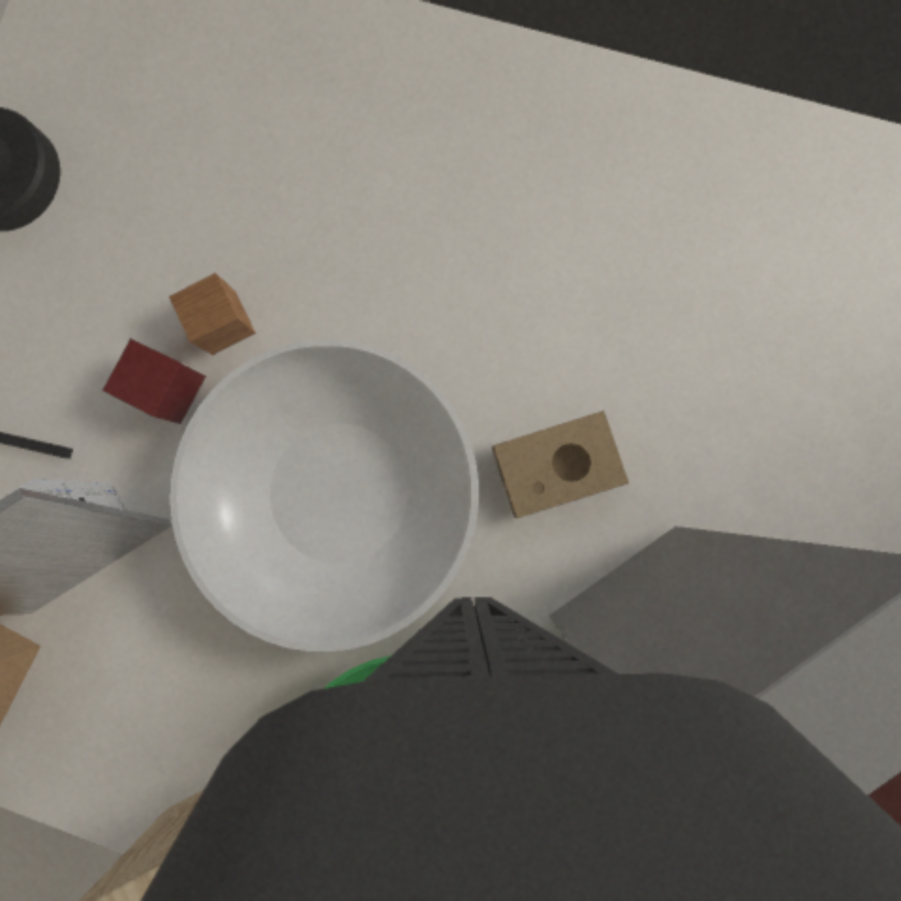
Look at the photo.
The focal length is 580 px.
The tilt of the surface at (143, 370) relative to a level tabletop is 0 degrees.
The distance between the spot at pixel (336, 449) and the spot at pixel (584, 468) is 17.5cm.
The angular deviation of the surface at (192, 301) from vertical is 90 degrees.
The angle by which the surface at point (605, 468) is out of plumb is 90 degrees.
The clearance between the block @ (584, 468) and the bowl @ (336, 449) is 2.4cm.
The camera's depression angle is 85 degrees.
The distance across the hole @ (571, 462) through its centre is 2.6cm.
